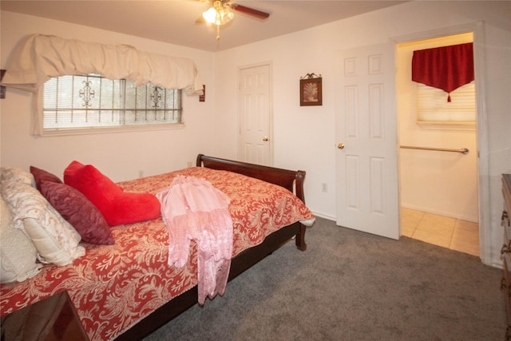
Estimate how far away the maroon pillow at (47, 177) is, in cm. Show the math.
Edges: (31, 165), (41, 191)
Physical span ≈ 18.0 cm
Apparent span = √((41 − 31)² + (191 − 165)²) = 28 px
Focal length ≈ 270 px
Depth = focal length × physical span ÷ apparent span = 270 × 18.0 ÷ 28 = 173.6 cm
